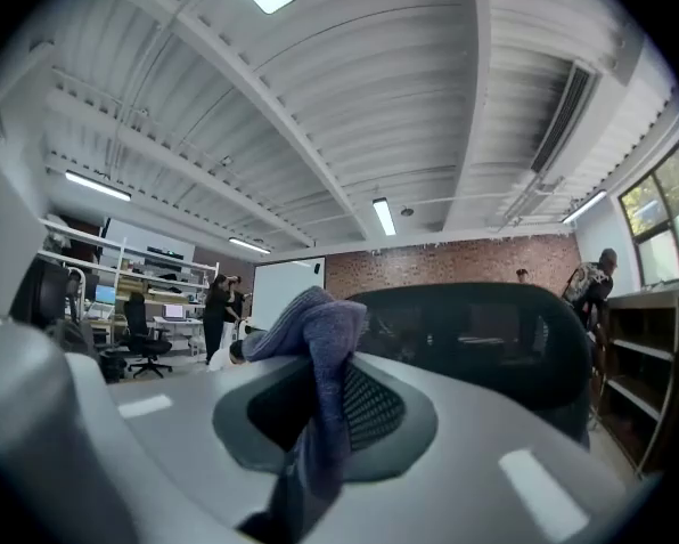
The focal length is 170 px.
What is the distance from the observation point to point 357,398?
81mm

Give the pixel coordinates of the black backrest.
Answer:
[505,330]

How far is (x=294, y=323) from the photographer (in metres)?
0.09

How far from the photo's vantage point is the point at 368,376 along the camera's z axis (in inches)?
2.99

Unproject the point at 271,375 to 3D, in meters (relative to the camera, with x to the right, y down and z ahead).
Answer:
(-0.030, 0.047, 0.069)

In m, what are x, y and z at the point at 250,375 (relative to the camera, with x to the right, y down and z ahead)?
(-0.039, 0.047, 0.066)

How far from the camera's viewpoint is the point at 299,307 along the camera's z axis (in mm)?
91

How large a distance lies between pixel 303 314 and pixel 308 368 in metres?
0.03

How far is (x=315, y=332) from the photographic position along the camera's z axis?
0.09 metres

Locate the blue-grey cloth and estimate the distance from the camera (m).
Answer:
[308, 325], 0.091 m

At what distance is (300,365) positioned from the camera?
0.08 m

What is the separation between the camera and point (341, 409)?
0.09 meters

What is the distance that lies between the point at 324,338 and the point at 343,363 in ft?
0.06

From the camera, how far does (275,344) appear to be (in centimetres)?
9.0
